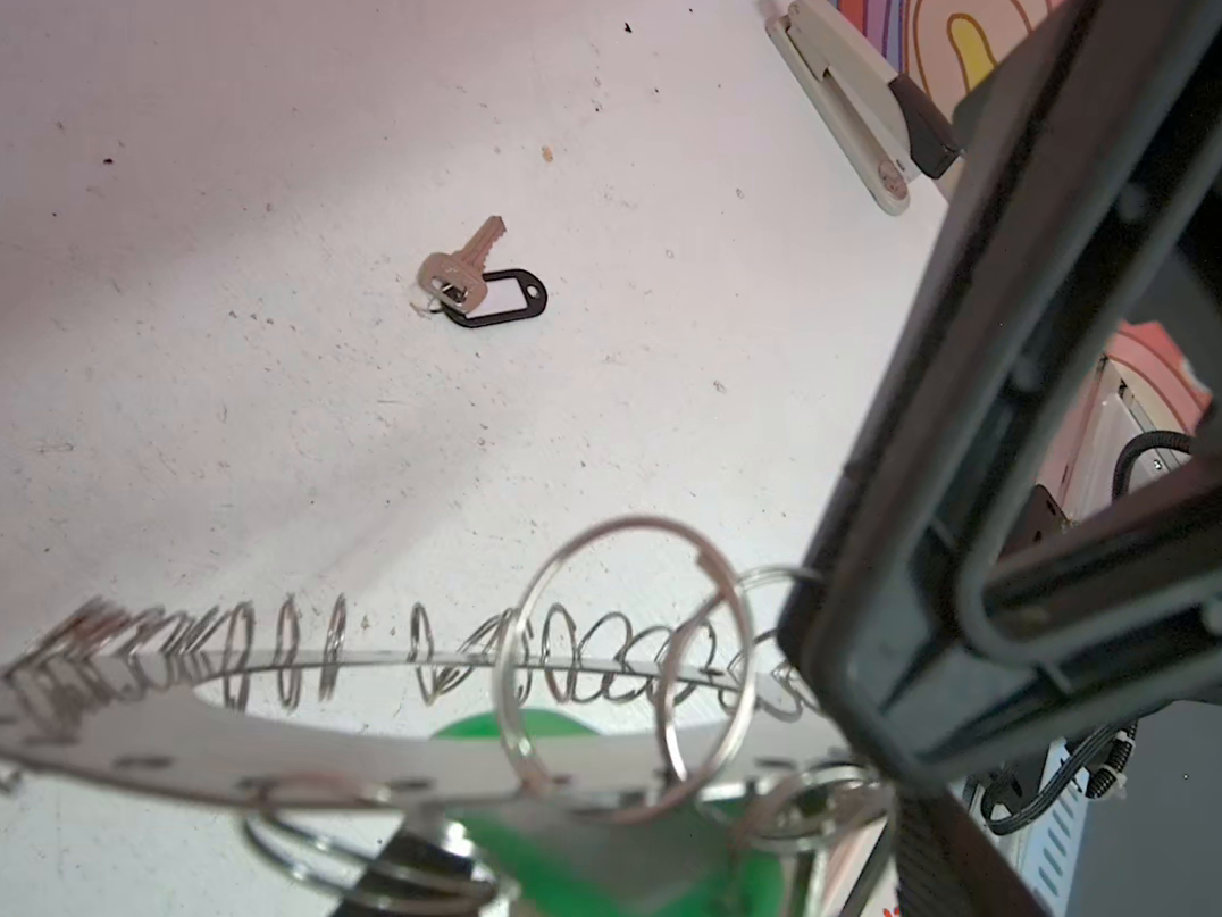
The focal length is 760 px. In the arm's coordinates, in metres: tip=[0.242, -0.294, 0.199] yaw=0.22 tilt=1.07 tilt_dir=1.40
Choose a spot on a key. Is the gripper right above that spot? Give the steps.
Key: at (450, 273)
Spot straight below the gripper: (320, 825)
Offset right in the picture ~ 0.010 m
Offset up in the picture ~ 0.187 m
Picture right, in the arm's axes = (cos(yaw), sin(yaw)) = (cos(0.22), sin(0.22)) = (0.976, 0.218)
Picture up, in the arm's axes = (-sin(yaw), cos(yaw)) = (-0.218, 0.976)
Move = offset right * picture right + offset up * picture up = 0.010 * (0.976, 0.218) + 0.187 * (-0.218, 0.976) = (-0.031, 0.185) m
Goal = tip + move = (0.242, -0.294) + (-0.031, 0.185) = (0.211, -0.109) m
Distance to move = sqrt((-0.031)**2 + 0.185**2) = 0.188 m
Lined up (within 0.02 m)? 0.188 >= 0.02, so no
